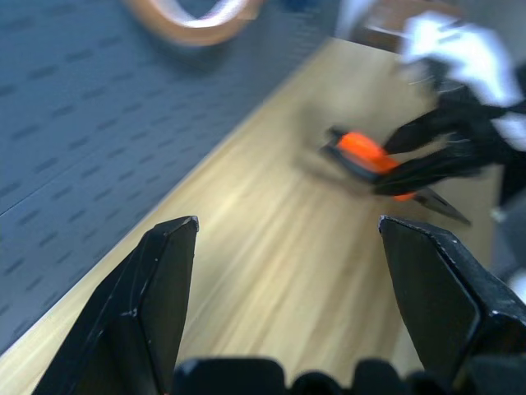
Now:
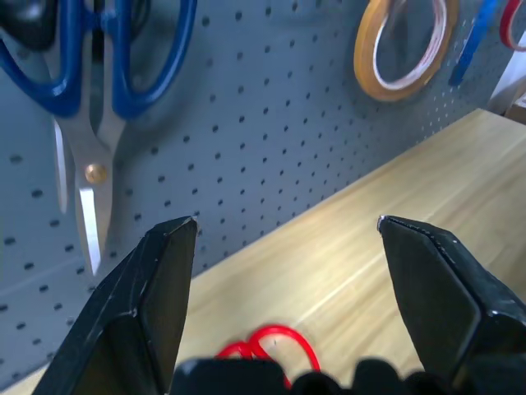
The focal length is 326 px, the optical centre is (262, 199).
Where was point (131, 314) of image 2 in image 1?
on the gripper
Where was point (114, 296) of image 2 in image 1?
on the gripper
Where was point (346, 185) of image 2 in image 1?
[211, 154]
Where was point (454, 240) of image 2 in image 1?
on the gripper
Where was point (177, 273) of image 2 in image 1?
on the gripper
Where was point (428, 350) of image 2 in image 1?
on the gripper
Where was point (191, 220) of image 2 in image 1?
on the gripper
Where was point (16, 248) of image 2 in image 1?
out of view
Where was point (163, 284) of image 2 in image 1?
on the gripper
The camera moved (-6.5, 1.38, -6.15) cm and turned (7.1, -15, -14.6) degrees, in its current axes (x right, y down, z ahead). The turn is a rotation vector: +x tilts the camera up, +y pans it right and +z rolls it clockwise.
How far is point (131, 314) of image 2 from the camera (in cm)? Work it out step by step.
Same point in image 1: it moves with the camera, so can't triangulate
Depth ≈ 6.1 cm
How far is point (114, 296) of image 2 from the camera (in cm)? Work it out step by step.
Same point in image 1: it moves with the camera, so can't triangulate
Depth ≈ 6.5 cm
